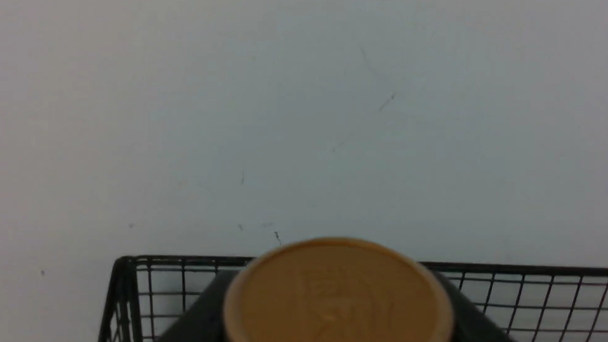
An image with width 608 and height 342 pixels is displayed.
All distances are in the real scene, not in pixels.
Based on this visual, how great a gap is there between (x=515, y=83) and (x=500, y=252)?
12.6 centimetres

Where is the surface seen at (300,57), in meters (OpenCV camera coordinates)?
(-0.002, -0.067, 0.331)

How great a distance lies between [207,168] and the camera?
360 mm

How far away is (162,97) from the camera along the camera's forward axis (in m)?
0.338

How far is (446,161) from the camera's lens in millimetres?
364

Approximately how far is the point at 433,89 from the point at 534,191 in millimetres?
106

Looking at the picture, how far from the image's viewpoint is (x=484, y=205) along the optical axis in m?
0.380

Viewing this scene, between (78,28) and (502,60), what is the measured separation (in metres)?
0.246

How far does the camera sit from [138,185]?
364 mm

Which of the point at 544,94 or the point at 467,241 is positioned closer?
the point at 544,94

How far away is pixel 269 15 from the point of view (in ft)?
1.049

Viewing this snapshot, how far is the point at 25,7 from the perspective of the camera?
1.028ft

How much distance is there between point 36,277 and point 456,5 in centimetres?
32.7

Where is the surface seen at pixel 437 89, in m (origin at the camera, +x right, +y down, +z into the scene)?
(0.082, -0.050, 0.342)

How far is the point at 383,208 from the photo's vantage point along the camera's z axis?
37.8 cm

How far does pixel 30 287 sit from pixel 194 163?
153 millimetres

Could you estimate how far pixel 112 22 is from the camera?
31.8 cm

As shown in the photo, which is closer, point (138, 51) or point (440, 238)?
point (138, 51)

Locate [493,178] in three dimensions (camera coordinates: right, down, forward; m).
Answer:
(0.126, 0.005, 0.371)

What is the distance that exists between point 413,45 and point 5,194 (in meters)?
0.271
